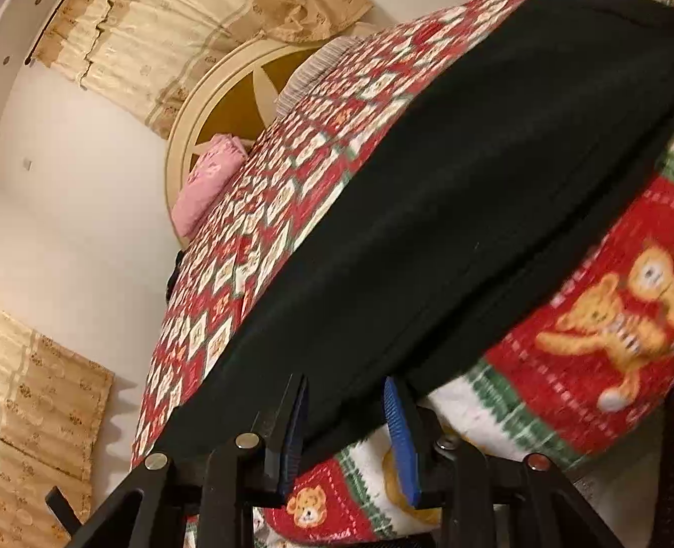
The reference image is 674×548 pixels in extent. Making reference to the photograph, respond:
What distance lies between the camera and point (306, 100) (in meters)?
1.158

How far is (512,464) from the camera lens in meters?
0.060

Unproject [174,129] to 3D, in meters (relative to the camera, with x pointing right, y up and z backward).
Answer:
(-1.005, 0.921, -1.585)

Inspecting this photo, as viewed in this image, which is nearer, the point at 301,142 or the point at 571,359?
the point at 571,359

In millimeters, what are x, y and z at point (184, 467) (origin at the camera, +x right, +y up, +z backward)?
(-42, -51, -64)

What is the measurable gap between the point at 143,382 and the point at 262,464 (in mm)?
2027

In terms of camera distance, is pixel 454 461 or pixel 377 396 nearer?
pixel 454 461

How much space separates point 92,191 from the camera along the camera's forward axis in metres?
1.675

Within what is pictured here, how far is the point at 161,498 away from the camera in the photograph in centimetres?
4.9

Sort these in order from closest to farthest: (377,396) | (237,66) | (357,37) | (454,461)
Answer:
1. (454,461)
2. (377,396)
3. (357,37)
4. (237,66)

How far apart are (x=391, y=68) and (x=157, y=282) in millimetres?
2301

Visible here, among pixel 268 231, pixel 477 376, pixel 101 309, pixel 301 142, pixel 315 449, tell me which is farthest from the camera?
pixel 101 309

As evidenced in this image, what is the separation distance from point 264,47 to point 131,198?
133.6 centimetres

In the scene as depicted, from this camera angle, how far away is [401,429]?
0.080 m

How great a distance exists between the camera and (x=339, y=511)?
126mm

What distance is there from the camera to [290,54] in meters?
1.453

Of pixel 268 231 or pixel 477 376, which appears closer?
pixel 477 376

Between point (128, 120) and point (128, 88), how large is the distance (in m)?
0.229

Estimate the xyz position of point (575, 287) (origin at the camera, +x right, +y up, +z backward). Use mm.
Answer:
(74, -2, -75)

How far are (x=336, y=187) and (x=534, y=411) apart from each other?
0.230 meters

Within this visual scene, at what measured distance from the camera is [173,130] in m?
1.587

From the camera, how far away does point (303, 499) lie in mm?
150

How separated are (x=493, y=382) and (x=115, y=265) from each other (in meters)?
2.627
